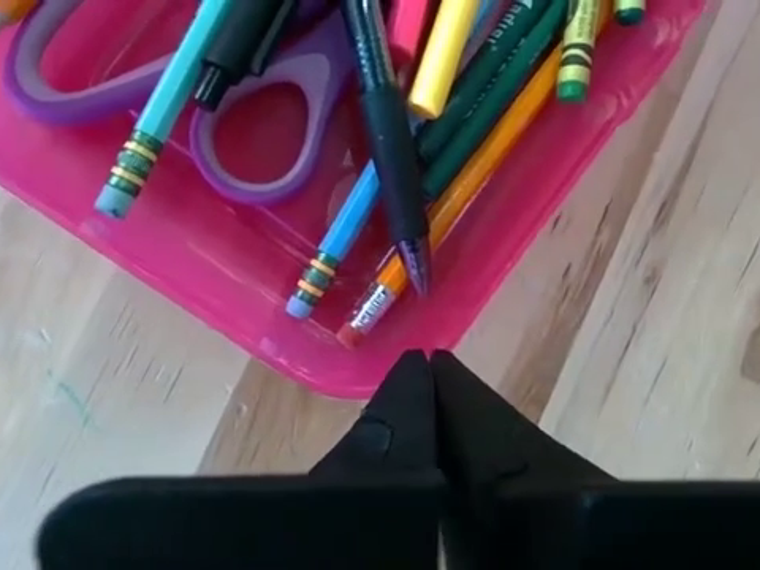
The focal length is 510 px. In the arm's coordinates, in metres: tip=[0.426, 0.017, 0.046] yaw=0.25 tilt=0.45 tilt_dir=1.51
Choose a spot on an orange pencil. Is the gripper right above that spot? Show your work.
Orange pencil: at (387, 287)
Spot straight below the gripper: (402, 365)
Error right in the picture: about -0.007 m
Error up in the picture: about 0.021 m
Picture right, in the arm's axes = (cos(yaw), sin(yaw)) = (cos(0.25), sin(0.25)) = (0.969, 0.247)
Picture up, in the arm's axes = (-sin(yaw), cos(yaw)) = (-0.247, 0.969)
Move = error right * picture right + error up * picture up = -0.007 * (0.969, 0.247) + 0.021 * (-0.247, 0.969) = (-0.012, 0.019) m
New position = tip + move = (0.426, 0.017) + (-0.012, 0.019) = (0.414, 0.036) m
Length of the move = sqrt((-0.012)^2 + 0.019^2) = 0.022 m
Lined up (within 0.02 m)? 0.022 >= 0.02, so no
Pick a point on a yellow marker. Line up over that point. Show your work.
Yellow marker: at (439, 62)
Spot straight below the gripper: (402, 365)
Error right in the picture: about 0.003 m
Error up in the picture: about 0.073 m
Picture right, in the arm's axes = (cos(yaw), sin(yaw)) = (cos(0.25), sin(0.25)) = (0.969, 0.247)
Picture up, in the arm's axes = (-sin(yaw), cos(yaw)) = (-0.247, 0.969)
Move = error right * picture right + error up * picture up = 0.003 * (0.969, 0.247) + 0.073 * (-0.247, 0.969) = (-0.015, 0.071) m
New position = tip + move = (0.426, 0.017) + (-0.015, 0.071) = (0.411, 0.088) m
Length of the move = sqrt((-0.015)^2 + 0.071^2) = 0.073 m
Lined up to begin with (within 0.02 m)? 0.073 >= 0.02, so no
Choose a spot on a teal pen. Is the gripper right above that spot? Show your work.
Teal pen: at (168, 100)
Spot straight below the gripper: (402, 365)
Error right in the picture: about -0.059 m
Error up in the picture: about 0.063 m
Picture right, in the arm's axes = (cos(yaw), sin(yaw)) = (cos(0.25), sin(0.25)) = (0.969, 0.247)
Picture up, in the arm's axes = (-sin(yaw), cos(yaw)) = (-0.247, 0.969)
Move = error right * picture right + error up * picture up = -0.059 * (0.969, 0.247) + 0.063 * (-0.247, 0.969) = (-0.073, 0.046) m
New position = tip + move = (0.426, 0.017) + (-0.073, 0.046) = (0.353, 0.063) m
Length of the move = sqrt((-0.073)^2 + 0.046^2) = 0.086 m
Lined up (within 0.02 m)? 0.086 >= 0.02, so no
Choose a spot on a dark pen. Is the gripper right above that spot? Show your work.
Dark pen: at (382, 103)
Spot straight below the gripper: (402, 365)
Error right in the picture: about -0.011 m
Error up in the picture: about 0.063 m
Picture right, in the arm's axes = (cos(yaw), sin(yaw)) = (cos(0.25), sin(0.25)) = (0.969, 0.247)
Picture up, in the arm's axes = (-sin(yaw), cos(yaw)) = (-0.247, 0.969)
Move = error right * picture right + error up * picture up = -0.011 * (0.969, 0.247) + 0.063 * (-0.247, 0.969) = (-0.026, 0.058) m
New position = tip + move = (0.426, 0.017) + (-0.026, 0.058) = (0.400, 0.075) m
Length of the move = sqrt((-0.026)^2 + 0.058^2) = 0.064 m
Lined up (within 0.02 m)? 0.064 >= 0.02, so no
